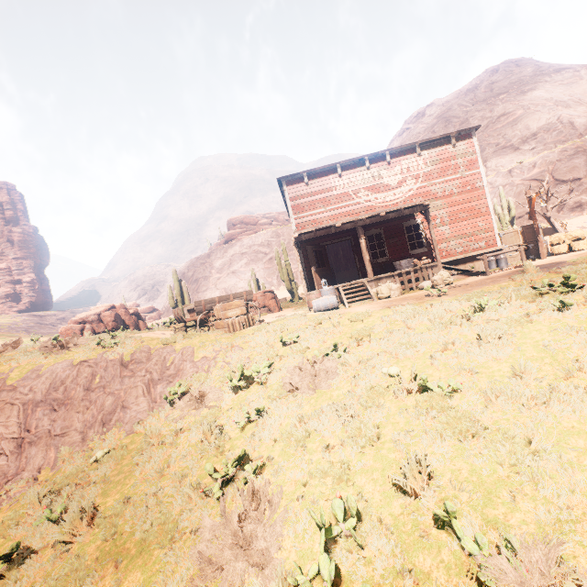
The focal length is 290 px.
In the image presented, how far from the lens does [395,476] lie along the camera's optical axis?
3.51 m

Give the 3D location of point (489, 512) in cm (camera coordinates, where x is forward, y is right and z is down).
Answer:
(305, 204, 228)

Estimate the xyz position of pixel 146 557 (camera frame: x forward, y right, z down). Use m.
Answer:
(4.05, -2.03, 3.64)

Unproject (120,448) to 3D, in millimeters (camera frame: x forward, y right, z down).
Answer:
(6949, -4094, 3681)

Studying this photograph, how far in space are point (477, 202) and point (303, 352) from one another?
12993mm

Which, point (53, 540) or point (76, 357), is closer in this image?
point (53, 540)

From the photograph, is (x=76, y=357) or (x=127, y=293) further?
(x=127, y=293)

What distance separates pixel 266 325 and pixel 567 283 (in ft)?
28.4

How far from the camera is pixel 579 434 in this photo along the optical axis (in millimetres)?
3568

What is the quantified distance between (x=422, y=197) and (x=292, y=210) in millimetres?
6753

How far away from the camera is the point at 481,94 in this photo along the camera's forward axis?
1875 inches

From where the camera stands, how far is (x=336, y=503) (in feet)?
11.2

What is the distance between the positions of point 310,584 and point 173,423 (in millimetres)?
5444

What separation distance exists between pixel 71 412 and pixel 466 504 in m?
9.47

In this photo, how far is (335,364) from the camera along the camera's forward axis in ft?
21.0

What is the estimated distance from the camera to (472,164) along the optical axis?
14953mm

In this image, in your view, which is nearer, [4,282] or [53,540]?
[53,540]

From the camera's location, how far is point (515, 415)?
162 inches

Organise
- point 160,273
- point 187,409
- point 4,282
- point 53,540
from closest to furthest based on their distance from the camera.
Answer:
point 53,540
point 187,409
point 4,282
point 160,273

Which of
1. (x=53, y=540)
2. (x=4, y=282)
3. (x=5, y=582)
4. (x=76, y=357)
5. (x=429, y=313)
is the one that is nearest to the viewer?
(x=5, y=582)

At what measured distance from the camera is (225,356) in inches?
368

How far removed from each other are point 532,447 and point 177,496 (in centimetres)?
530

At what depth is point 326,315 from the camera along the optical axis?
10477 mm
